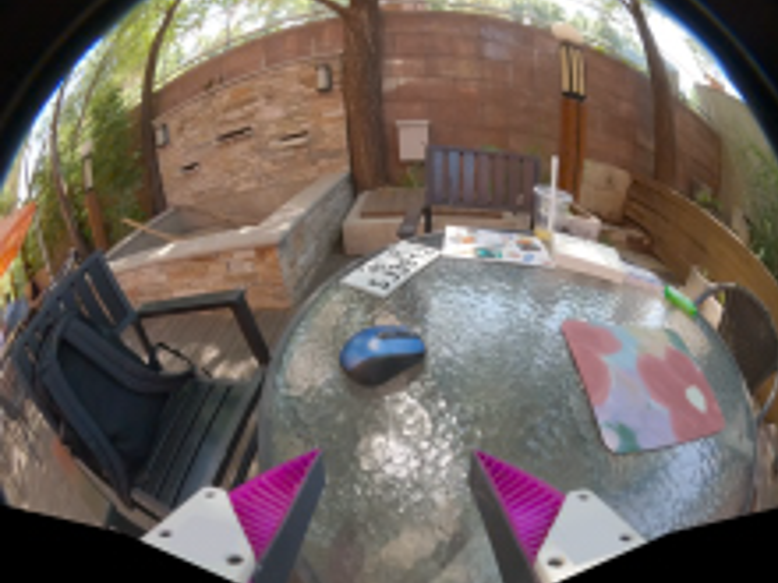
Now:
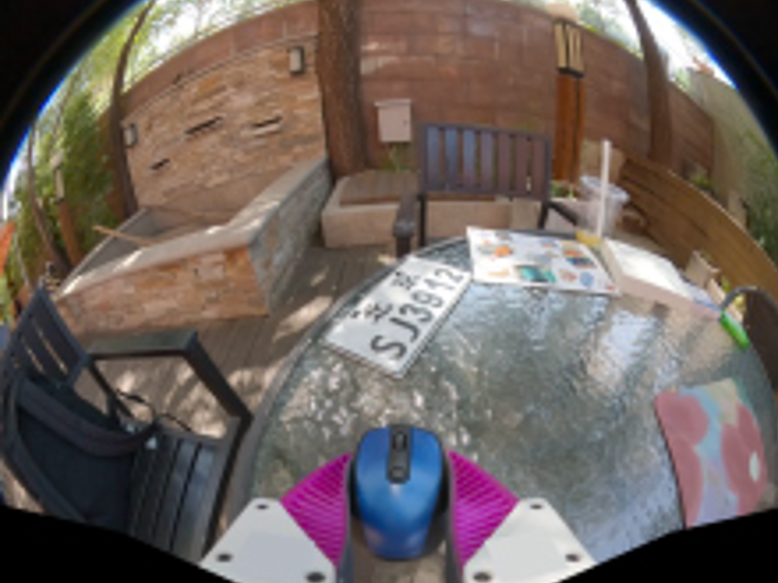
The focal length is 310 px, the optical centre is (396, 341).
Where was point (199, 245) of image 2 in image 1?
[232, 241]
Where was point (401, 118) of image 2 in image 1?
[419, 138]
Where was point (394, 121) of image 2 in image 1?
[413, 141]
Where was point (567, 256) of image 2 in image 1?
[519, 244]
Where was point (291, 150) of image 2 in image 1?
[317, 163]
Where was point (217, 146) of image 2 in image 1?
[246, 154]
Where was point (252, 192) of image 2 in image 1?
[279, 200]
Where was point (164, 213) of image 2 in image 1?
[192, 214]
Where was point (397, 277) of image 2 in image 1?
[391, 252]
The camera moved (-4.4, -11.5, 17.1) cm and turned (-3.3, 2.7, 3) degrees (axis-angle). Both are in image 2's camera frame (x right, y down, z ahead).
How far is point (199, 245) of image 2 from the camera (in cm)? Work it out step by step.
Match in image 1: (232, 241)
Lens distortion: too large to triangulate
Estimated depth ≈ 120.9 cm
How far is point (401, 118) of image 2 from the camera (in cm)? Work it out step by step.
Match in image 1: (419, 138)
Lens distortion: too large to triangulate
Estimated depth ≈ 230.8 cm
